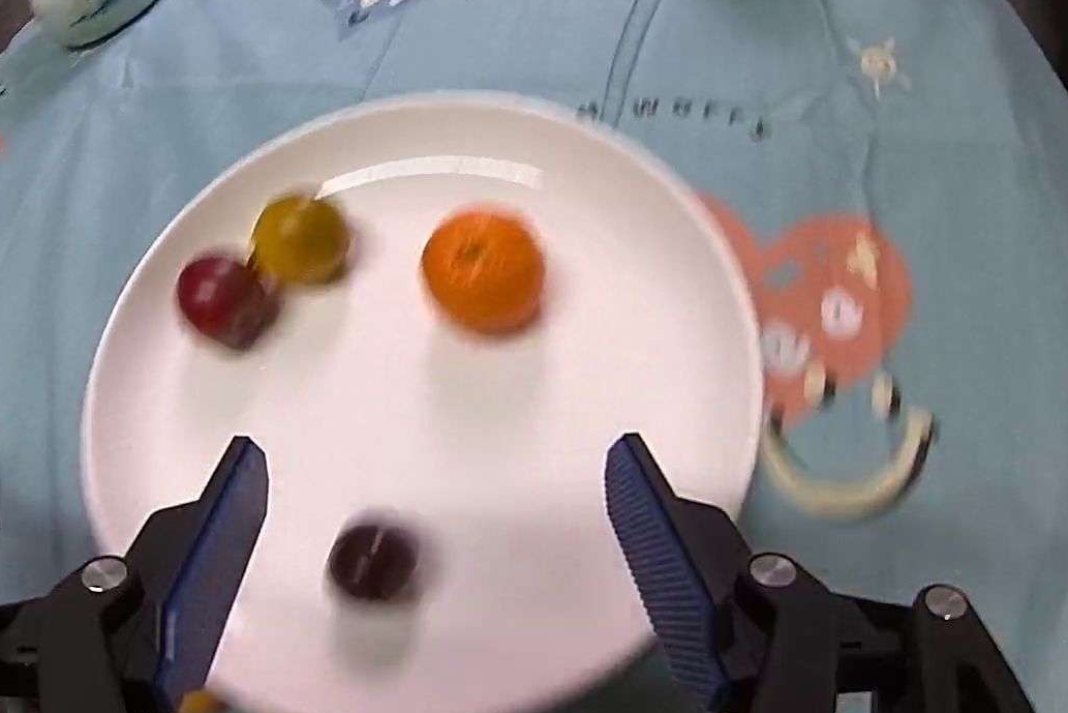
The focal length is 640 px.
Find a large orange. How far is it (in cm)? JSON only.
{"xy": [480, 265], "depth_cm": 22.2}
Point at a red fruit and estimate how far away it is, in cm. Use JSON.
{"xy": [227, 302], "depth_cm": 24.3}
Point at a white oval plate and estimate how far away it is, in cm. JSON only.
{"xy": [371, 405], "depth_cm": 24.0}
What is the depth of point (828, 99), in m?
0.274
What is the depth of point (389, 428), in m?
0.234
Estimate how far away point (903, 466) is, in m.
0.180
